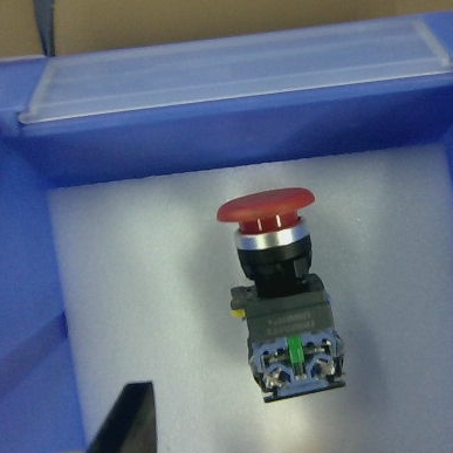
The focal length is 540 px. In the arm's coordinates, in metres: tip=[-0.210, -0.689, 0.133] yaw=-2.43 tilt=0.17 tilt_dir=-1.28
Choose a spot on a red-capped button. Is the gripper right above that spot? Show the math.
Red-capped button: pixel (268, 211)
Where the gripper would land: (301, 355)
Error right in the picture ≈ -0.011 m
Error up in the picture ≈ 0.054 m
Picture right, in the arm's axes = (cos(yaw), sin(yaw)) = (cos(-2.43), sin(-2.43)) = (-0.757, -0.653)
Picture up, in the arm's axes = (-sin(yaw), cos(yaw)) = (0.653, -0.757)
Move = error right · picture right + error up · picture up = -0.011 · (-0.757, -0.653) + 0.054 · (0.653, -0.757) = (0.044, -0.034) m
Goal = tip + move = (-0.210, -0.689) + (0.044, -0.034) = (-0.166, -0.723) m
Distance to move = √(0.044² + (-0.034)²) = 0.056 m
Lined up (within 0.02 m)? 0.056 ≥ 0.02, so no
